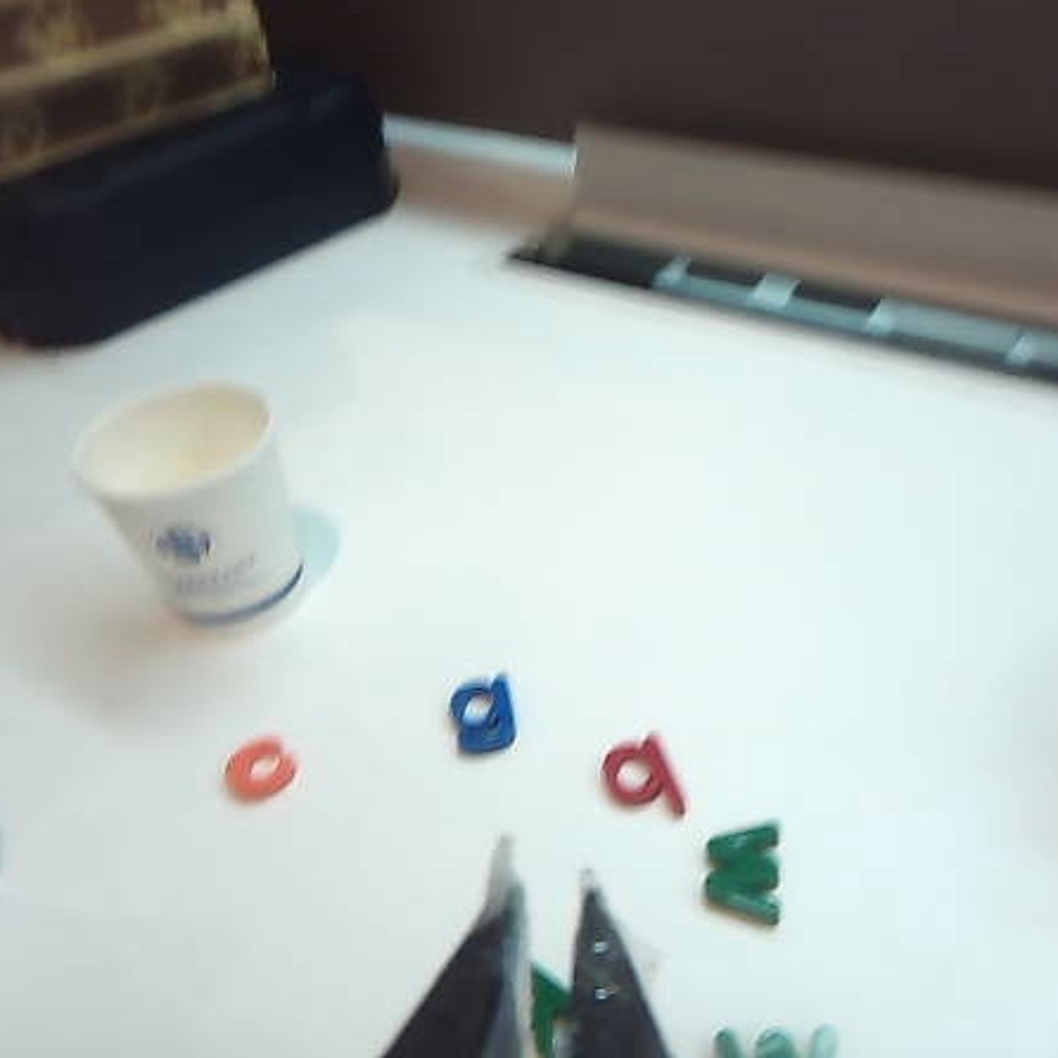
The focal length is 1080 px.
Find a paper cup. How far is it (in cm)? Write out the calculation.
Location: (209, 435)
Opposite edges: (162, 393), (210, 620)
Size in the image = sqrt((210 - 162)**2 + (620 - 393)**2) = 232 px
True size ~ 9.2 cm
Depth = focal length * true size / size in the image = 1080 * 9.2 / 232 = 42.8 cm
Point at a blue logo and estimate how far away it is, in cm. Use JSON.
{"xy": [188, 546], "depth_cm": 39.9}
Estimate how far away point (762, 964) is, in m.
0.31
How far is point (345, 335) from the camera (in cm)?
63.1
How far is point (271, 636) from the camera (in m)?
0.44
